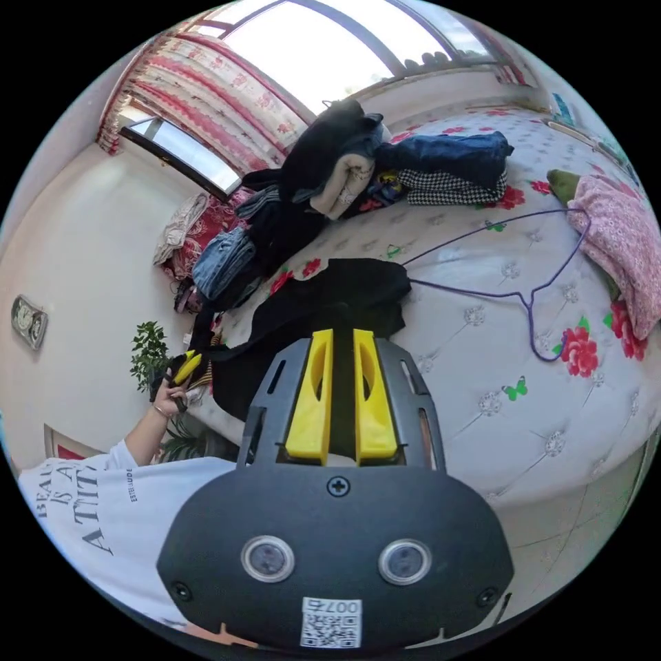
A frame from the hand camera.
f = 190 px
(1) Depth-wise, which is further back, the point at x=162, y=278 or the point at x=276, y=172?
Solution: the point at x=162, y=278
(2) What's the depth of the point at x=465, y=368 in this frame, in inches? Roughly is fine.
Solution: about 10 in
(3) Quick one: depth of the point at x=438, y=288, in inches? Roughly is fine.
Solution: about 13 in
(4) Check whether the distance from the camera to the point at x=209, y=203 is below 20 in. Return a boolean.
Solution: false
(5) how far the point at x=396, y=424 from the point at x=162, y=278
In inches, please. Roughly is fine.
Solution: about 76 in
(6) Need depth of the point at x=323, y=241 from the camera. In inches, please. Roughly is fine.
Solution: about 27 in
